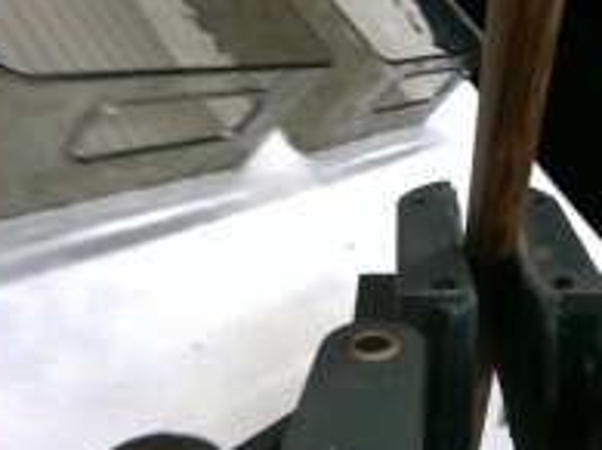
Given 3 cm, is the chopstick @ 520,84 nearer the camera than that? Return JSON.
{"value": false}
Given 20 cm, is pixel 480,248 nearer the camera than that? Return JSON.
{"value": true}
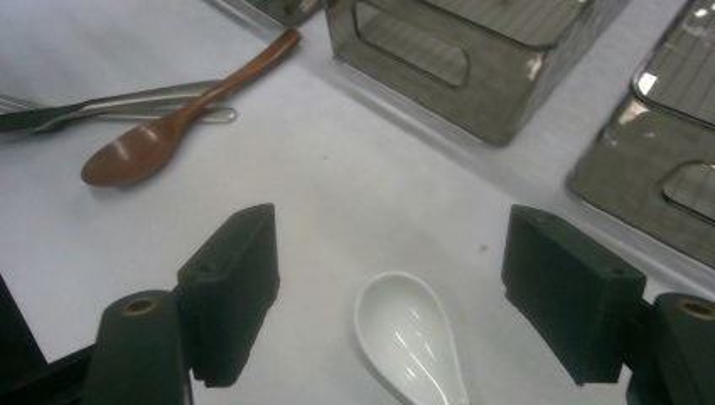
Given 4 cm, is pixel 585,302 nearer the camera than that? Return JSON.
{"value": false}
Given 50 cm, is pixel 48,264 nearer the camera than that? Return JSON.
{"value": true}
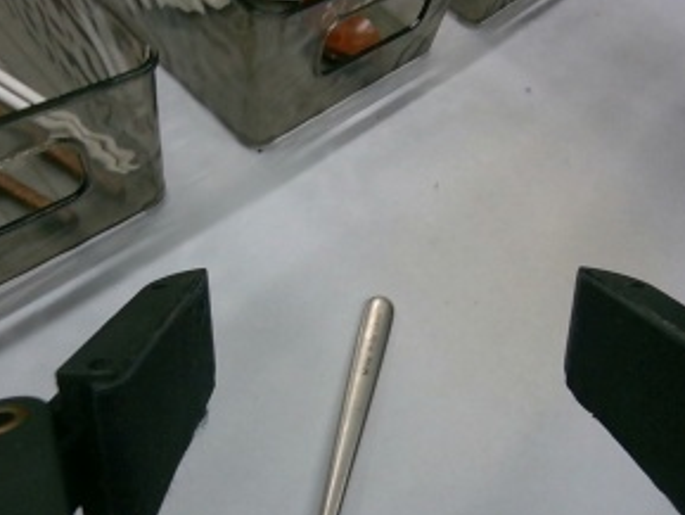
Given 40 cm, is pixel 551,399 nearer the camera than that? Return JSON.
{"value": true}
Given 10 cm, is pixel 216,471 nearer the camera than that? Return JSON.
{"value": false}
